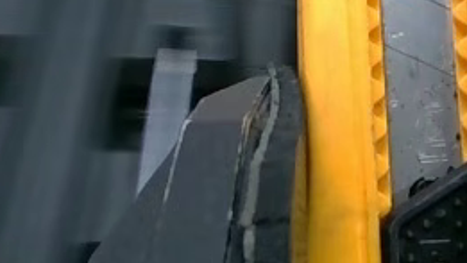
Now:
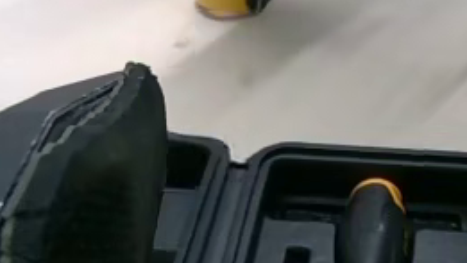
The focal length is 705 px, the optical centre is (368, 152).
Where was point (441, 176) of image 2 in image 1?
out of view
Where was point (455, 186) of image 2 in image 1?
out of view
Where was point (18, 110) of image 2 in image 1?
on the gripper
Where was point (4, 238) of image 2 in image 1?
on the gripper
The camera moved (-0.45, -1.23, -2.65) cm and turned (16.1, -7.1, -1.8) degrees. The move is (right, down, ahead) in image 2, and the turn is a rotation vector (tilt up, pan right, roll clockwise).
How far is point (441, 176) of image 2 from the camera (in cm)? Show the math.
Same point in image 1: out of view, so can't triangulate
Depth by eye ~ 27.8 cm
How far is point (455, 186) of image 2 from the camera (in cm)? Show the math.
Same point in image 1: out of view, so can't triangulate
Depth by eye ~ 28.0 cm
